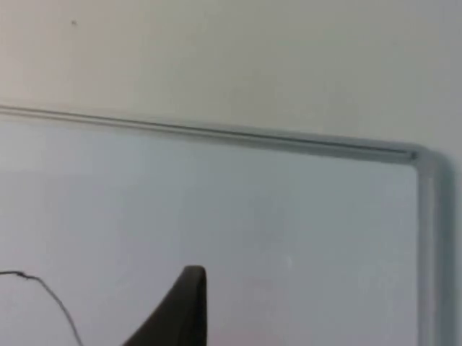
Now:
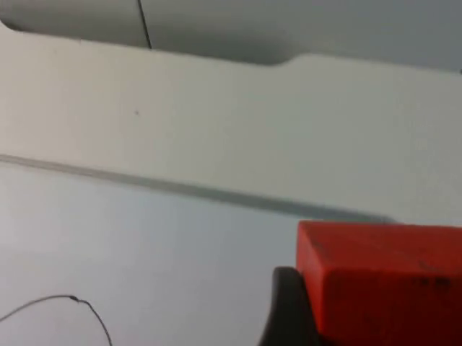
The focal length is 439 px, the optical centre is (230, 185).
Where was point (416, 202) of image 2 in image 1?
[454, 118]
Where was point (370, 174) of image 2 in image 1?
[393, 83]
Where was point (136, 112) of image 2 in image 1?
[75, 19]
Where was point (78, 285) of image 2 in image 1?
[24, 260]
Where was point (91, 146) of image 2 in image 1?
[20, 73]
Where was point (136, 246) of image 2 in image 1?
[91, 205]
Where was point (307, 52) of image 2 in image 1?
out of view
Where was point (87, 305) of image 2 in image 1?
[38, 284]
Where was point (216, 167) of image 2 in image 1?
[187, 90]
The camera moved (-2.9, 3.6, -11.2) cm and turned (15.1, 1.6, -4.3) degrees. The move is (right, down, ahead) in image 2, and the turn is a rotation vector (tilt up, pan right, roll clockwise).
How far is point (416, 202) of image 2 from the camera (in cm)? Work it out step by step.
Match in image 1: (454, 118)
Lens distortion: small
With the camera's turn undone = (454, 118) rotated by (-15.1, -1.6, 4.3) degrees = (439, 251)
Parallax in y = 251 − 202 = 49 px
Pixels from centre = 251 − 185 = 66 px
Depth = (focal length × move down − pixels from centre × move ahead) ÷ parallax = (439 × 3.6 − 66 × (-11.2)) ÷ 49 = (1580.4 − (-739.2)) ÷ 49 = 2319.6 ÷ 49 = 47.3 cm
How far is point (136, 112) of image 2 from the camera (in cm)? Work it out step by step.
Match in image 1: (75, 19)
Lens distortion: small
With the camera's turn undone = (75, 19) rotated by (-15.1, -1.6, 4.3) degrees = (79, 130)
Parallax in x = 79 − 136 = -57 px
Pixels from centre = 79 − 230 = -151 px
Depth = (focal length × move right − pixels from centre × move ahead) ÷ parallax = (439 × (-2.9) − (-151) × (-11.2)) ÷ (-57) = (-1273.1 − 1691.2) ÷ (-57) = -2964.3 ÷ (-57) = 52.0 cm
